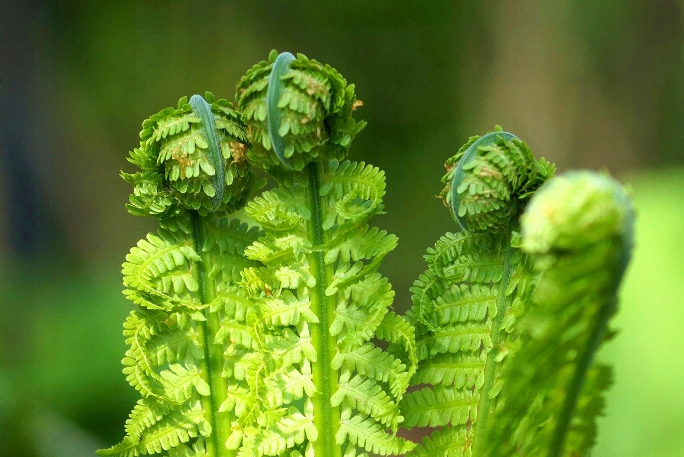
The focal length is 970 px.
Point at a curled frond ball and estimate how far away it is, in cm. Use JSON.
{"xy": [190, 161], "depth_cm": 26.8}
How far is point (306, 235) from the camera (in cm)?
27.7
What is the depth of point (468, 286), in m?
0.281
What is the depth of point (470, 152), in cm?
26.4
